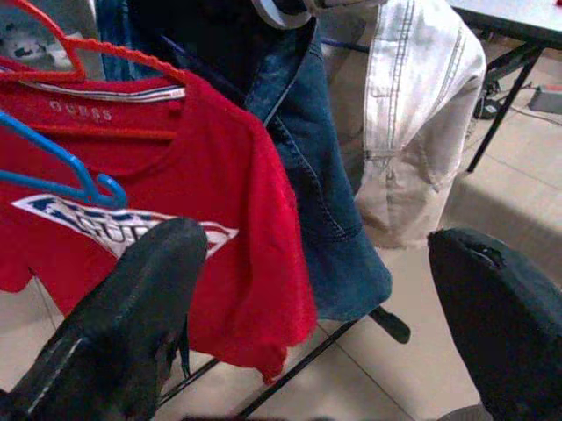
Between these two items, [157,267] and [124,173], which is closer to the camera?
[157,267]

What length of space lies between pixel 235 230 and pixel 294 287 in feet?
0.251

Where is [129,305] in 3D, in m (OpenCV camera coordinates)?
(-0.027, 0.017, 0.063)

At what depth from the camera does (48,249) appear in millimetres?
422

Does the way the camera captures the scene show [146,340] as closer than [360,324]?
Yes

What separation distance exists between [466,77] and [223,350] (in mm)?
447

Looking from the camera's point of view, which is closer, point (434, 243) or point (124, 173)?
point (434, 243)

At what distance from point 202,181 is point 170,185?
0.029 meters

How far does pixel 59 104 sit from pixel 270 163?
16.7 cm

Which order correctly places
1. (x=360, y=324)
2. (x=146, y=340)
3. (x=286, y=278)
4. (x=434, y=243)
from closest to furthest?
(x=146, y=340), (x=434, y=243), (x=286, y=278), (x=360, y=324)

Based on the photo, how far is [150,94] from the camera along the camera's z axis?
0.253 metres

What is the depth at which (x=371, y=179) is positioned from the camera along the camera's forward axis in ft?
1.438

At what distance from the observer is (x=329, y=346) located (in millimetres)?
881

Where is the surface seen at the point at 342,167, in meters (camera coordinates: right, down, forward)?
(0.052, -0.038, 0.319)

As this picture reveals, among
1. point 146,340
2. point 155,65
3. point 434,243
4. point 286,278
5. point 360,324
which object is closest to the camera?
point 146,340

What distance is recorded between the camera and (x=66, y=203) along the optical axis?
33.7 centimetres

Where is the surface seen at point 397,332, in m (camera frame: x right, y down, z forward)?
(0.285, 0.308, 0.889)

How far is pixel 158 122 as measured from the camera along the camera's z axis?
26.6cm

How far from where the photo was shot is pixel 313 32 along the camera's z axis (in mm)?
257

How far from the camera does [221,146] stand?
26.5cm

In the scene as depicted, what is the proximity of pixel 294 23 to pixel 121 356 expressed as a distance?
9.52 inches

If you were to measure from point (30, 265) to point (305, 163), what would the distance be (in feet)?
1.250

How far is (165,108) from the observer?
0.258 meters
